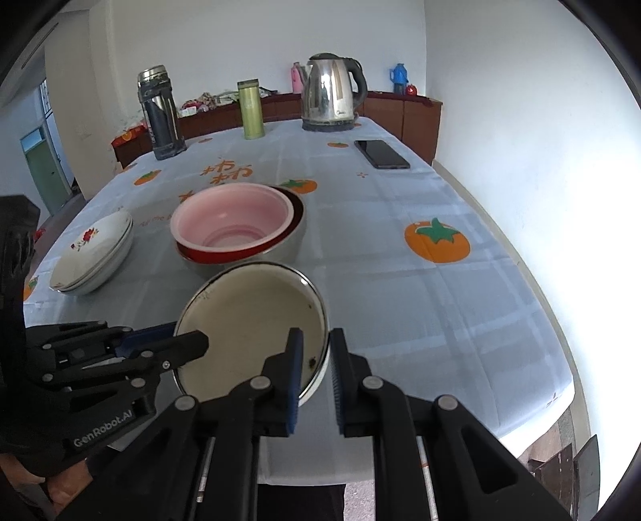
Query: What's the front-to-back distance from the spot at (385, 374) to the spot at (502, 151), relative to the camera?
[A] 1583 mm
[B] 597 mm
[C] 972 mm
[D] 2577 mm
Result: [C] 972 mm
Query: Find the real distance, not the image one, between the spot at (477, 202) and the spot at (441, 171).
[A] 1395 mm
[B] 675 mm
Result: [B] 675 mm
Query: At what distance from the camera does the spot at (477, 202) appear?
[A] 3186 mm
[B] 6395 mm
[C] 791 mm
[D] 1588 mm
Result: [D] 1588 mm
Query: So how far is the spot at (188, 95) from the spot at (456, 313)?
[A] 3088 mm
[B] 5945 mm
[C] 11447 mm
Result: [A] 3088 mm
Query: what depth is the spot at (188, 95) at
[A] 1269 mm
[B] 831 mm
[C] 544 mm
[D] 1938 mm
Result: [D] 1938 mm
Query: Which lies at a shorter distance from the camera: the spot at (441, 171) or the spot at (239, 198)?
[A] the spot at (441, 171)
[B] the spot at (239, 198)
Result: [B] the spot at (239, 198)
Query: how far away is the spot at (456, 313) from the camera in this shot
[A] 300 mm
[B] 197 mm
Result: [B] 197 mm
